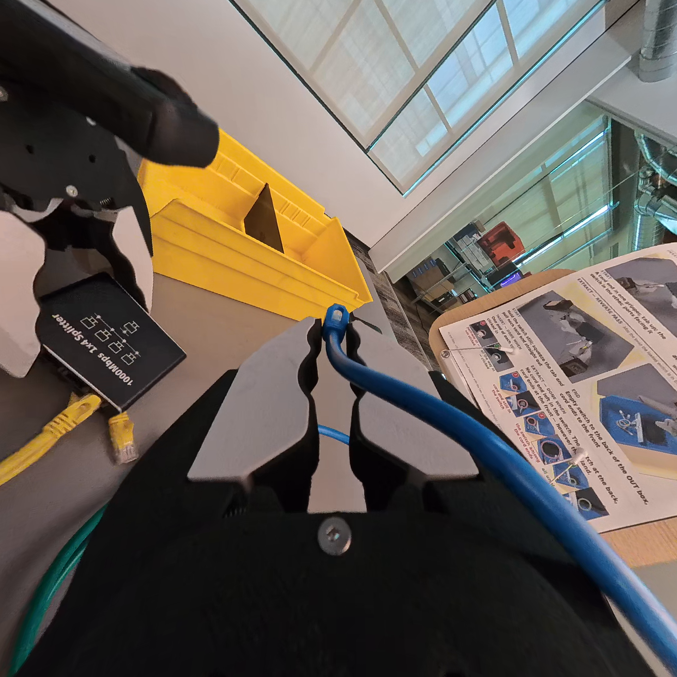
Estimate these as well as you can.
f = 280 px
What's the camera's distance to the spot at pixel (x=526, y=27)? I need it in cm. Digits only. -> 234.6
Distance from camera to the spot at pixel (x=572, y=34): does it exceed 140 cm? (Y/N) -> Y
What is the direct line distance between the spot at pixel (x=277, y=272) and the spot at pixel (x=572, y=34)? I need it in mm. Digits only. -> 3822
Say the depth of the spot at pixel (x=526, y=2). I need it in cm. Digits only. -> 222.3
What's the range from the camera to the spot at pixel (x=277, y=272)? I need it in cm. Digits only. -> 33.8
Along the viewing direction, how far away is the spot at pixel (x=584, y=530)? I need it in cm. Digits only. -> 4.8
